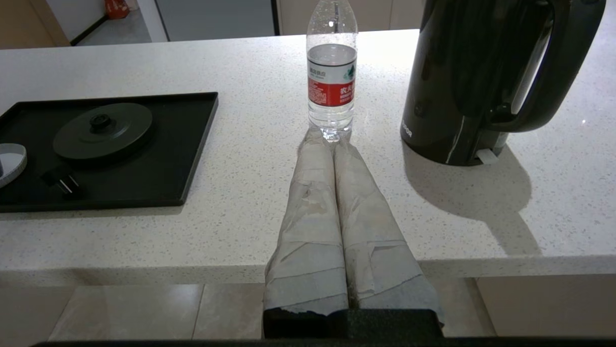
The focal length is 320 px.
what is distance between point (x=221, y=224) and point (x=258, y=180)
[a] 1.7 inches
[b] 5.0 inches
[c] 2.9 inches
c
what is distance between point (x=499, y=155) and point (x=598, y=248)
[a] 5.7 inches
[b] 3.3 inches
a
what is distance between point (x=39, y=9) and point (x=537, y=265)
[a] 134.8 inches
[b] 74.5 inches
a
